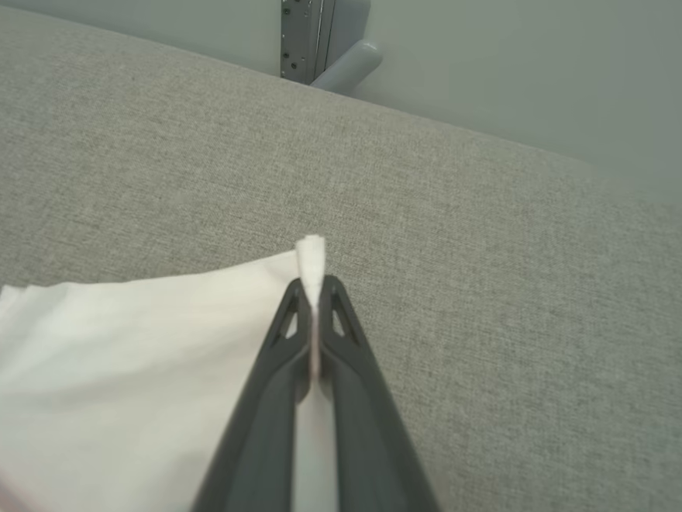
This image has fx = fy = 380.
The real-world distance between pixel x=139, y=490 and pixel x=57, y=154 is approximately 13.4cm.
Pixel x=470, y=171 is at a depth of 19.3cm.
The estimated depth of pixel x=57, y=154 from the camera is 14.8cm.
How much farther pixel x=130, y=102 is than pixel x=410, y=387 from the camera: 3.5cm.
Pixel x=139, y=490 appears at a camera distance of 10.2cm.
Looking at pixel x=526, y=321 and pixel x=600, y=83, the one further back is pixel x=600, y=83.
